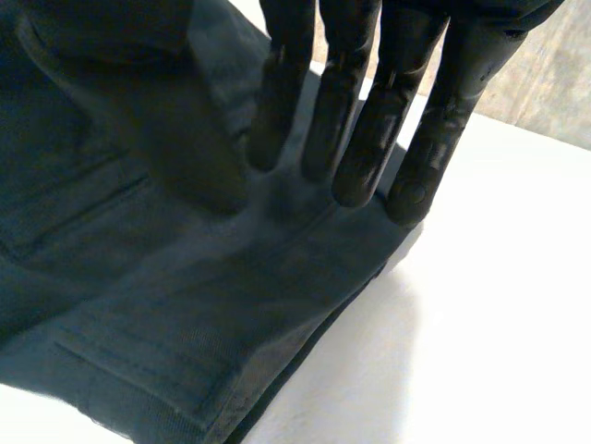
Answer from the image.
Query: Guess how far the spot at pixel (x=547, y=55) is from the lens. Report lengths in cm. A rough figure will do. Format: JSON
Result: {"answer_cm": 55}
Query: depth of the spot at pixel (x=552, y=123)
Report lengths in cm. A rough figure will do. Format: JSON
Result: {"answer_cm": 57}
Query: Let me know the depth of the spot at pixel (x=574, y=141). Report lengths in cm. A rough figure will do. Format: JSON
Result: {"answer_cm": 56}
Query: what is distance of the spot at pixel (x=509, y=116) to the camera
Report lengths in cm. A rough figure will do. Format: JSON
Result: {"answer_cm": 61}
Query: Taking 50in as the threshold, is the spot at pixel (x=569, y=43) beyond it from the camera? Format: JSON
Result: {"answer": false}
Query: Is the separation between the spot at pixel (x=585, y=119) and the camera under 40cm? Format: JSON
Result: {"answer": false}
